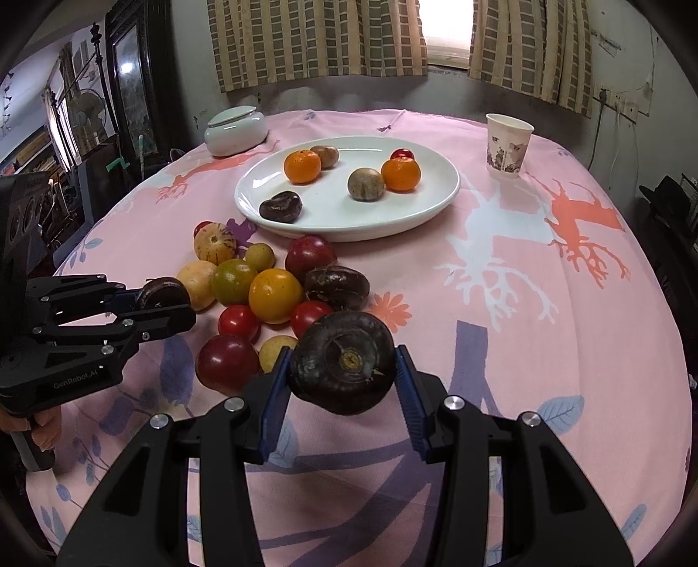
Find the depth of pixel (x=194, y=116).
114.3 centimetres
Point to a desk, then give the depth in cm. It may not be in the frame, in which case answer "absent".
(x=545, y=331), 15.6 centimetres
